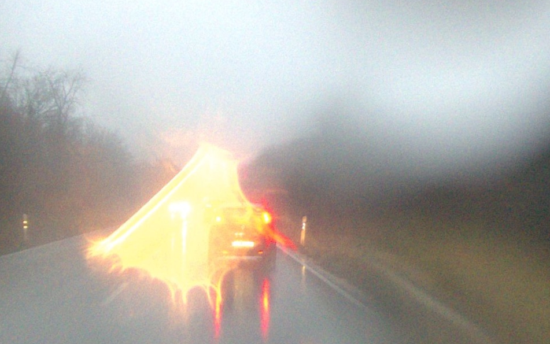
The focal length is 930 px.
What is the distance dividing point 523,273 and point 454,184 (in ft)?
40.4

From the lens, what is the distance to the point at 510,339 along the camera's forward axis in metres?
9.86

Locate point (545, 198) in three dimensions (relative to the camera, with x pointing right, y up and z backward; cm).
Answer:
(661, -62, -2309)

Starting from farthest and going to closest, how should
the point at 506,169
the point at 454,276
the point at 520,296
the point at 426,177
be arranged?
the point at 426,177, the point at 506,169, the point at 454,276, the point at 520,296

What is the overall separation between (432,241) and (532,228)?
8.12m

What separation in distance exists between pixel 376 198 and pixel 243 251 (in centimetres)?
1919

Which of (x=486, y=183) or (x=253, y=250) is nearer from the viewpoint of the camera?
(x=253, y=250)

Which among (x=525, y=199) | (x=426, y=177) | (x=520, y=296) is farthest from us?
(x=426, y=177)

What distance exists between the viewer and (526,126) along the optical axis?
83.6ft

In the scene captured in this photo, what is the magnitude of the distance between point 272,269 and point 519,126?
27.2 feet

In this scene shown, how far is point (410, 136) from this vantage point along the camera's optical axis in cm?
3502

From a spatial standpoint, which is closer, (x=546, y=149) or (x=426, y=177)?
(x=546, y=149)

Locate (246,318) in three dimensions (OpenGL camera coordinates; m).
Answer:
(-0.67, -3.27, -21.79)

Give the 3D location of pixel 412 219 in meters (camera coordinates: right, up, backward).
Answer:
(4.63, -1.53, -31.80)

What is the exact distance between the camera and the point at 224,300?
71.1ft

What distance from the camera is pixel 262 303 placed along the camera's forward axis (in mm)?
21896

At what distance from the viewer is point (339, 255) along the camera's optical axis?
959 inches

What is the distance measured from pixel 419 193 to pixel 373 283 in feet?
46.7

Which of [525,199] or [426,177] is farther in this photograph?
[426,177]

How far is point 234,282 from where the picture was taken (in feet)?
71.4

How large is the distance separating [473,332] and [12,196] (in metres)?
36.3

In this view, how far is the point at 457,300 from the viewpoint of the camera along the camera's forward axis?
1327cm

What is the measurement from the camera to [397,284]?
56.1 ft
